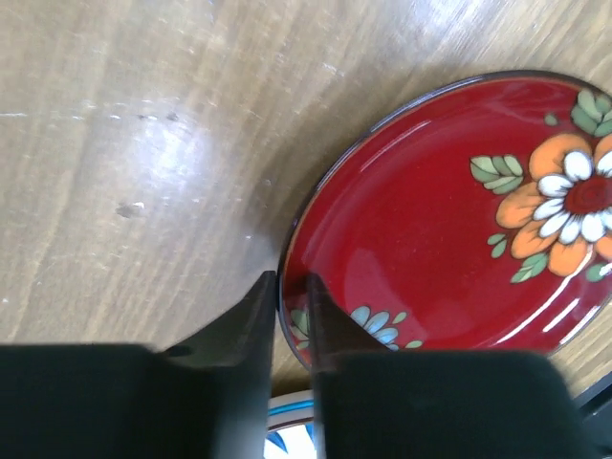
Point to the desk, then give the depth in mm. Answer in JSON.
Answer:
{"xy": [143, 144], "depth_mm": 141}

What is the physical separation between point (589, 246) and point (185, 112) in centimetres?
18.7

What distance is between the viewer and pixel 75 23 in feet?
0.394

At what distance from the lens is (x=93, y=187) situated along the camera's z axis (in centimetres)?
14.7

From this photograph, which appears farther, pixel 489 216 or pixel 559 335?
pixel 559 335

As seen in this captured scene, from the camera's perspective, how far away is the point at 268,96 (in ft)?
0.452

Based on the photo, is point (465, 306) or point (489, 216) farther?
point (465, 306)

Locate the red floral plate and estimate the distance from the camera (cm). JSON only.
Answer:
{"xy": [430, 219], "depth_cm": 15.8}

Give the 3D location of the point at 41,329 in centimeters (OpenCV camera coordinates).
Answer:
(-12.8, 4.6, 17.8)

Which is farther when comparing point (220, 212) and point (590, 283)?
point (590, 283)

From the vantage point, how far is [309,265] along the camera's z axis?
15.7 cm

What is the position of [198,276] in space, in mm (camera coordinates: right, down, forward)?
(-51, 20, 173)

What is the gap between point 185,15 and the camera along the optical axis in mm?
122

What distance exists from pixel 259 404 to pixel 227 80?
0.350 ft

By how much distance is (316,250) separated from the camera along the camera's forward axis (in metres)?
0.155

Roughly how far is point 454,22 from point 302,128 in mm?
66

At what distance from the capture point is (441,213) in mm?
157

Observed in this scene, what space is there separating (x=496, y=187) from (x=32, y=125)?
180 mm

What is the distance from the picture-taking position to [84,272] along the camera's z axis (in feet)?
0.542
